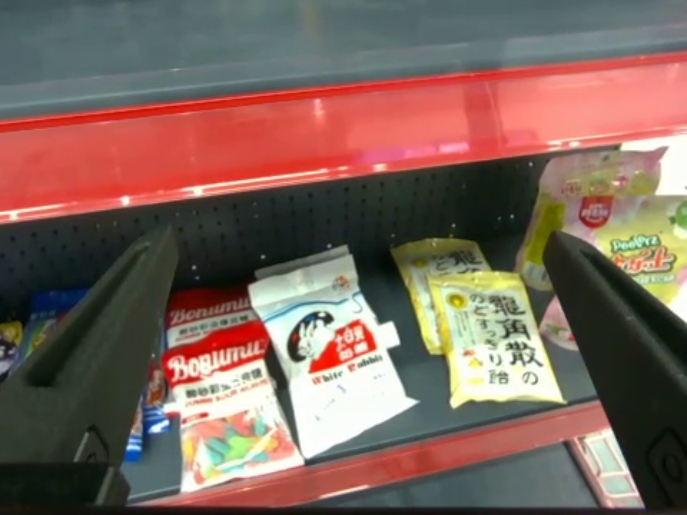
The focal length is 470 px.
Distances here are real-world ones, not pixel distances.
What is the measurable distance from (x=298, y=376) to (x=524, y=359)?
275 millimetres

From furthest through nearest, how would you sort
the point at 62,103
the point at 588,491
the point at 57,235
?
1. the point at 588,491
2. the point at 57,235
3. the point at 62,103

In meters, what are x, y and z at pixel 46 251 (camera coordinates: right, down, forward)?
(-0.385, -0.008, 0.596)

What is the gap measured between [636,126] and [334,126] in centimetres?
15.4

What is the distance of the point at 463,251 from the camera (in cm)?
70.4

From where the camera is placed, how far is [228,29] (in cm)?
25.5

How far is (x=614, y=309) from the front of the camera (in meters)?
0.101

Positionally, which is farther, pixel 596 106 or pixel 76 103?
pixel 596 106

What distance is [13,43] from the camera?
244 mm

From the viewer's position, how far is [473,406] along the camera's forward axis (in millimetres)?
550

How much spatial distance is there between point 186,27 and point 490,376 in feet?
1.565

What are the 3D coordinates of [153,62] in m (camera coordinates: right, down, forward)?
(-0.088, -0.091, 0.218)

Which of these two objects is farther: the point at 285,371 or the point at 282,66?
the point at 285,371

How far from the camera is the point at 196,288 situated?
670mm

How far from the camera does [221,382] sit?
1.717 ft

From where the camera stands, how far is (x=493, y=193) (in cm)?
71.6

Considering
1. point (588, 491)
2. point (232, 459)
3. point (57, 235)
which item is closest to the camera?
point (232, 459)

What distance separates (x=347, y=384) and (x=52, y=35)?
422 mm

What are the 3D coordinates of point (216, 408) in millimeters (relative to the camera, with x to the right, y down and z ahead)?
(-138, 166, 508)

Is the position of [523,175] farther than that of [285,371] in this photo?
Yes

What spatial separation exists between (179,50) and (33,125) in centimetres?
7.8

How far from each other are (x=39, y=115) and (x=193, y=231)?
0.452 m

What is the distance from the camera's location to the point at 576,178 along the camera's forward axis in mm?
560
